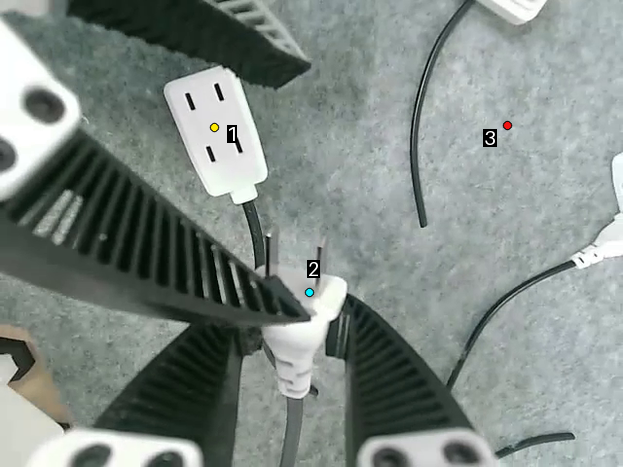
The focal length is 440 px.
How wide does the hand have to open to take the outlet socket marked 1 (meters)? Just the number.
0.030

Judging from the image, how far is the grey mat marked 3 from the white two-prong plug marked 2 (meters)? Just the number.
0.160

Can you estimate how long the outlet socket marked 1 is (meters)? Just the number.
0.056

